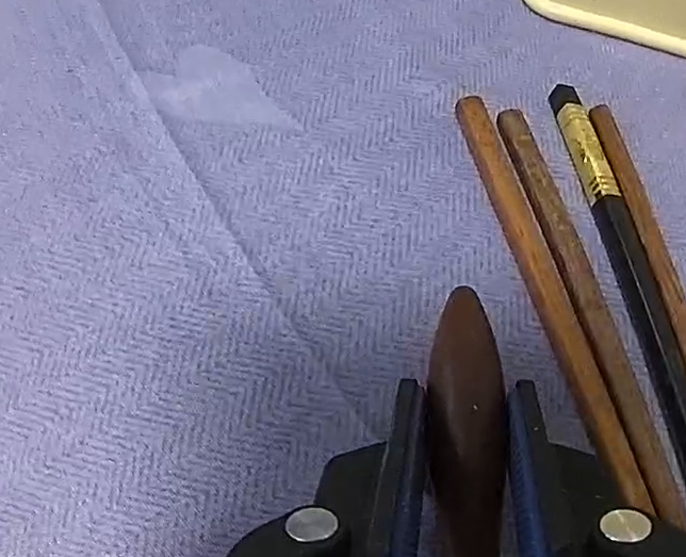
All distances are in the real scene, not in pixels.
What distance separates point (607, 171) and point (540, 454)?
0.10 meters

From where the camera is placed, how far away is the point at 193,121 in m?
0.17

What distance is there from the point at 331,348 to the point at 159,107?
8.2 centimetres

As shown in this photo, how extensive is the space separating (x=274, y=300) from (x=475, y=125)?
0.232ft

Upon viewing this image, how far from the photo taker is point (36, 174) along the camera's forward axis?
15.7 cm

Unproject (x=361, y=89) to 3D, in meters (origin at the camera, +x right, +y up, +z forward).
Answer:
(0.004, 0.052, 0.175)

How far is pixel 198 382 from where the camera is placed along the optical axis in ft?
0.44

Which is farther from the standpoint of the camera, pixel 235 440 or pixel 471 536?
pixel 235 440

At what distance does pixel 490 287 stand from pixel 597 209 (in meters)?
0.04

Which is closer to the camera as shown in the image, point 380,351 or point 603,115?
point 380,351

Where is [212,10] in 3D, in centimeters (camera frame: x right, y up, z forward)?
(-4.3, 8.2, 18.9)

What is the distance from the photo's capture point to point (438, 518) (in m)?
0.11

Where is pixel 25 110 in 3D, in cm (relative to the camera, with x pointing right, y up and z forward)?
(-9.2, 4.5, 16.7)

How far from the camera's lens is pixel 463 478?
109 mm

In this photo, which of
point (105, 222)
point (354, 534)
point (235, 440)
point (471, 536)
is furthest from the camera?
point (105, 222)

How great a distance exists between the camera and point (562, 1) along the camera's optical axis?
7.67 inches

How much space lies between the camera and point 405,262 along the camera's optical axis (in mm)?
150

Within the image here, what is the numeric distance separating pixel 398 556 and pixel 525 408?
3.9cm

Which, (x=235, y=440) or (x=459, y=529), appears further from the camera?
(x=235, y=440)

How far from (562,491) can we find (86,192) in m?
0.13

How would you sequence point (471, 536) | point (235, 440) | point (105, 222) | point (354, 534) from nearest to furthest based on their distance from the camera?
point (354, 534) < point (471, 536) < point (235, 440) < point (105, 222)

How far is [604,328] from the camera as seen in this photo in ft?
0.46

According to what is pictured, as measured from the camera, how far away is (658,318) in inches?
5.50
